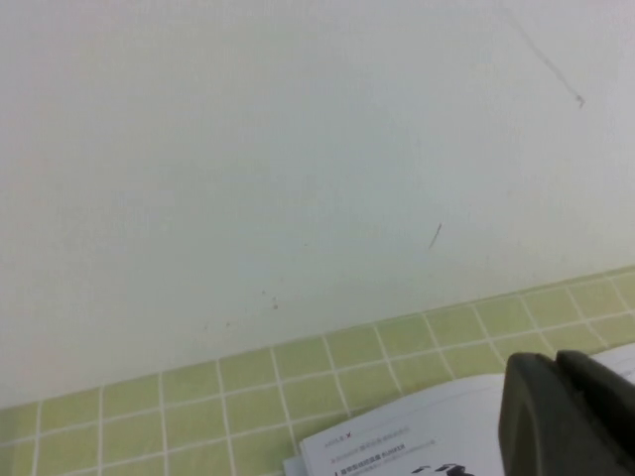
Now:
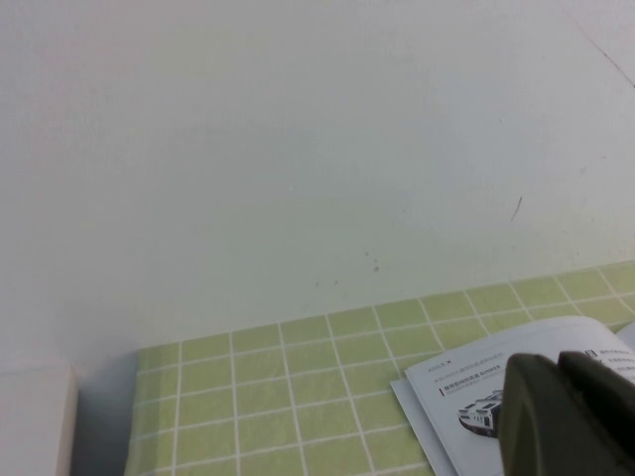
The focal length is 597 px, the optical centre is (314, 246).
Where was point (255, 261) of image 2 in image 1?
[123, 314]
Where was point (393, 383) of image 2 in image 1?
[286, 462]
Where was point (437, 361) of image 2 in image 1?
[336, 433]
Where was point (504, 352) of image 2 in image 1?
[410, 427]
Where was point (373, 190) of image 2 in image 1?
[263, 231]
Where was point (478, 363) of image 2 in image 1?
[381, 440]
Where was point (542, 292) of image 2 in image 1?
[458, 326]
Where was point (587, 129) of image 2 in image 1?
[510, 156]
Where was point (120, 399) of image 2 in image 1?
out of view
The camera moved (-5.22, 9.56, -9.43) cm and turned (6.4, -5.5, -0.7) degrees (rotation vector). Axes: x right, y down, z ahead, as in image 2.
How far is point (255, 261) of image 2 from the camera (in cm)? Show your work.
Same point in image 1: (123, 314)
Lens distortion: small
Corrected for the turn = (123, 314) rotated by (-6.4, 5.5, 0.7) degrees = (180, 378)
Parallax in y = 378 - 261 = 117 px
Pixels from centre = 378 - 246 = 132 px
Depth = (focal length * move down - pixels from centre * move ahead) / parallax = (597 * 9.56 - 132 * (-9.43)) / 117 = (5707.32 - (-1244.76)) / 117 = 6952.08 / 117 = 59.4 cm
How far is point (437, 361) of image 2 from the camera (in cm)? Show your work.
Same point in image 1: (336, 433)
Lens distortion: small
Corrected for the turn = (336, 433) rotated by (-6.4, 5.5, 0.7) degrees = (393, 512)
Parallax in y = 512 - 361 = 151 px
Pixels from centre = 512 - 246 = 266 px
Depth = (focal length * move down - pixels from centre * move ahead) / parallax = (597 * 9.56 - 266 * (-9.43)) / 151 = (5707.32 - (-2508.38)) / 151 = 8215.7 / 151 = 54.4 cm
